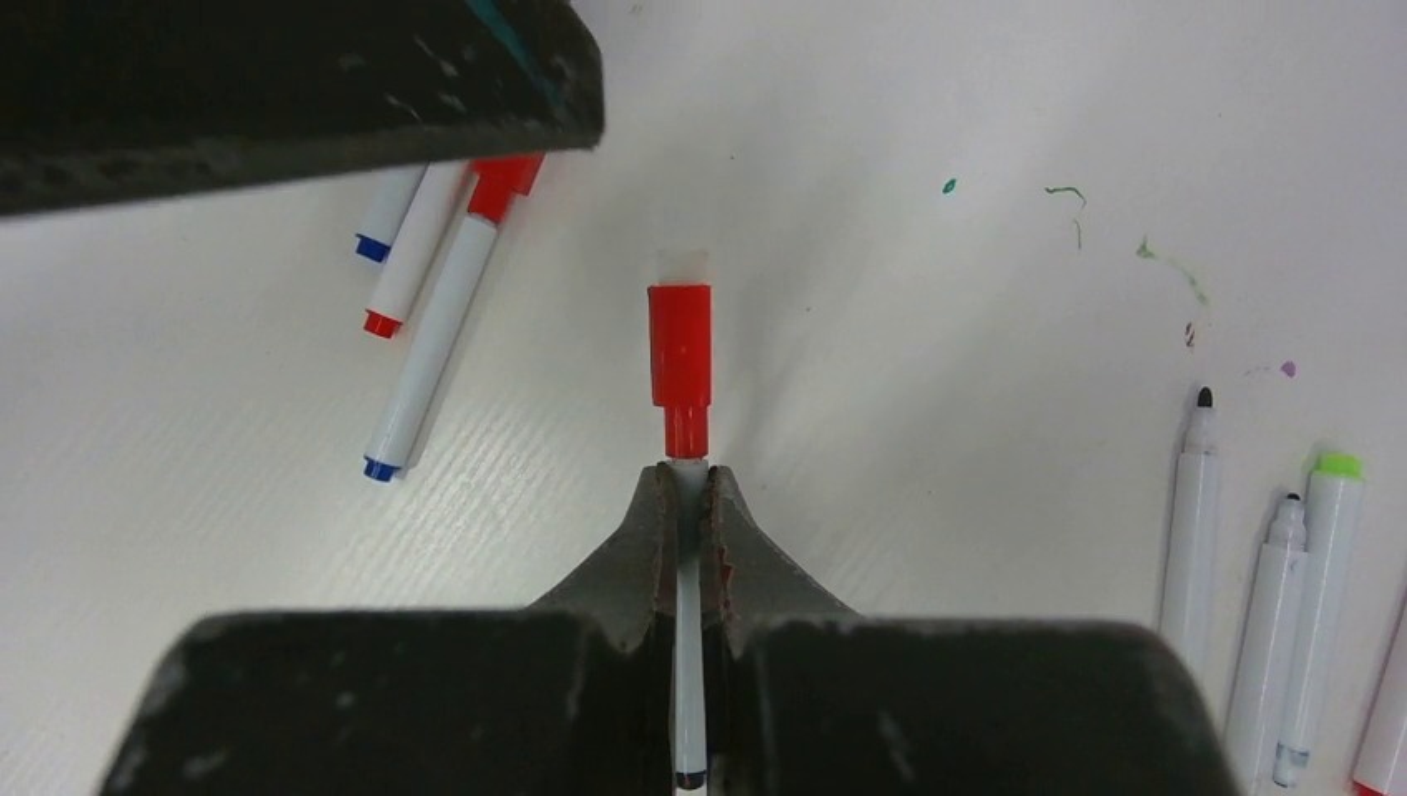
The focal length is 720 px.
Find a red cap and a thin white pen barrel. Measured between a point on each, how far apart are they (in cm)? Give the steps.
Red cap: pixel (681, 302), depth ≈ 13.8 cm
Thin white pen barrel: pixel (452, 294), depth ≈ 18.9 cm
Difference in the image plane ≈ 6.2 cm
Depth difference = 18.9 − 13.8 = 5.1 cm
Straight-line distance = √(difference in the image plane² + depth difference²) = √(6.2² + 5.1²) = 8.0 cm
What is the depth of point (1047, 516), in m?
0.184
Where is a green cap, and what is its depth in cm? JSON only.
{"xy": [1341, 465], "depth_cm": 17.6}
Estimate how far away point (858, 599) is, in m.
0.184
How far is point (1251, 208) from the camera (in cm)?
18.7
